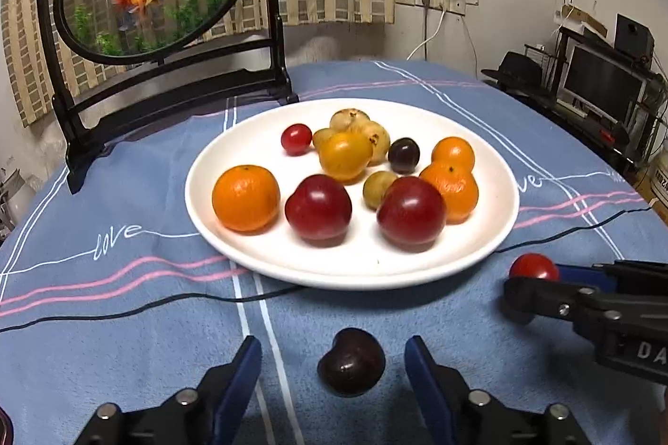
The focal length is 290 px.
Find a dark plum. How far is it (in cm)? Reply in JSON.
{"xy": [351, 360], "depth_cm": 11.9}
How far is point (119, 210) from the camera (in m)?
0.221
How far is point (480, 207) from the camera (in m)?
0.195
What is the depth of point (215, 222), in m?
0.175
